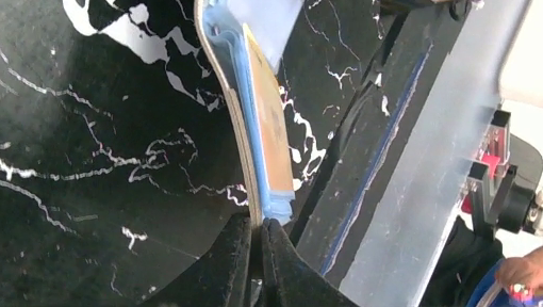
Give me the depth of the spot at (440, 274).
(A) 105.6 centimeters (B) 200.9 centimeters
(A)
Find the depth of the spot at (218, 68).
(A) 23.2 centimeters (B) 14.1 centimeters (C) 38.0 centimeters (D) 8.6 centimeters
(B)
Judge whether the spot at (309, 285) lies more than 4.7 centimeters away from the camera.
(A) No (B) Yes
(B)
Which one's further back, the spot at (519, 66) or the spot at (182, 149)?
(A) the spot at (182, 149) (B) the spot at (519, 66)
(B)
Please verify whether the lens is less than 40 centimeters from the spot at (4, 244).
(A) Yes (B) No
(A)
